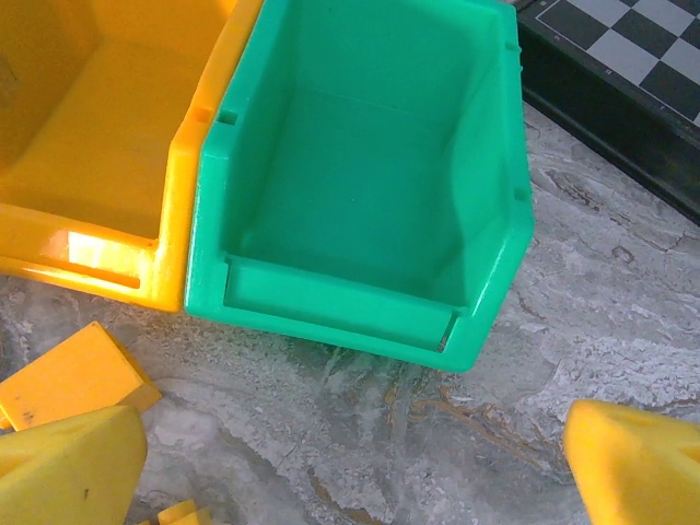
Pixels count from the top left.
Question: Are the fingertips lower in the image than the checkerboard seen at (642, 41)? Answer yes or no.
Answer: Yes

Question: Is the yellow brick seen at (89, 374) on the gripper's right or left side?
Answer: Left

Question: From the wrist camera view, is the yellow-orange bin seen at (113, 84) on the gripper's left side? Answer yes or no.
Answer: Yes

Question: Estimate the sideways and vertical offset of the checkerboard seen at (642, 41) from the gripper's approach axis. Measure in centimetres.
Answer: 20.3 cm right / 8.6 cm up

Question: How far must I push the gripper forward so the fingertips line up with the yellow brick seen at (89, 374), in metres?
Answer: ~0.051 m

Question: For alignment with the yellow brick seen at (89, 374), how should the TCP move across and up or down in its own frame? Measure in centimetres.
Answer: 9.5 cm left / 2.9 cm down

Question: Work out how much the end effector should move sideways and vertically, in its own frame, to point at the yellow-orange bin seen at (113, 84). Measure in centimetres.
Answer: 13.8 cm left / 6.1 cm up

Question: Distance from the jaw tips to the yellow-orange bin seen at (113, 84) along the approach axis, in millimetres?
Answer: ~197 mm

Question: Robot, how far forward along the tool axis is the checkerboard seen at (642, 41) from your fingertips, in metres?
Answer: ~0.263 m

